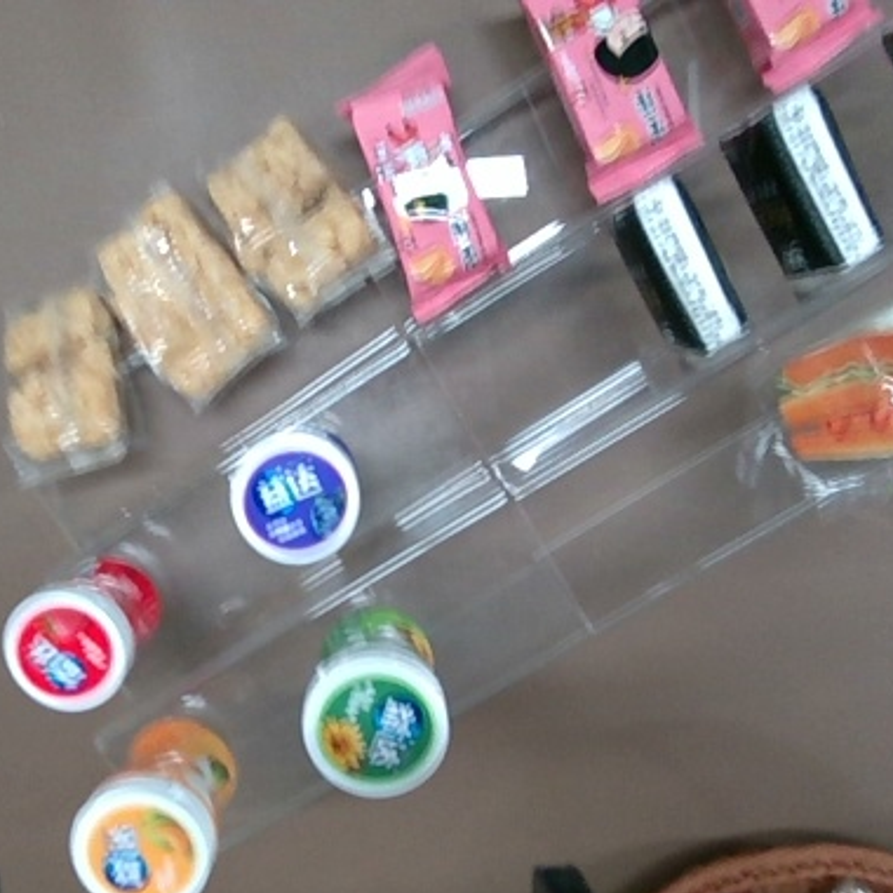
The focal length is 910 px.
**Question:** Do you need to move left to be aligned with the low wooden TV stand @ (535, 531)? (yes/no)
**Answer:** No low wooden TV stand visible

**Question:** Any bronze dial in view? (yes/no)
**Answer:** No

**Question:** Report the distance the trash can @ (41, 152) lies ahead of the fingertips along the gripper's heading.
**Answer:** Not in the image

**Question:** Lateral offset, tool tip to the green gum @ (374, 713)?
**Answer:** Right: 2.5 cm

